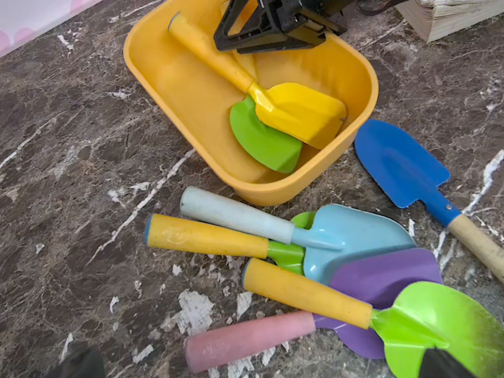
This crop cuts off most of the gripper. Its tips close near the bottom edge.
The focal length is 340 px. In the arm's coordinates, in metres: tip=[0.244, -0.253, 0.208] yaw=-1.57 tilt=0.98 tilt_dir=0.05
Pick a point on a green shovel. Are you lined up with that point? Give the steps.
Green shovel: pixel (433, 317)
Going straight down, the gripper lands at: (279, 374)
Error right in the picture ≈ 0.113 m
Error up in the picture ≈ 0.033 m
Picture right, in the arm's axes = (cos(yaw), sin(yaw)) = (cos(-1.57), sin(-1.57)) = (0.001, -1.000)
Picture up, in the arm's axes = (-sin(yaw), cos(yaw)) = (1.000, 0.001)
Move = error right × picture right + error up × picture up = 0.113 × (0.001, -1.000) + 0.033 × (1.000, 0.001) = (0.033, -0.113) m
Goal = tip + move = (0.244, -0.253) + (0.033, -0.113) = (0.277, -0.366) m
Length of the move = √(0.033² + (-0.113)²) = 0.118 m
Lined up (within 0.02 m)? 0.118 ≥ 0.02, so no
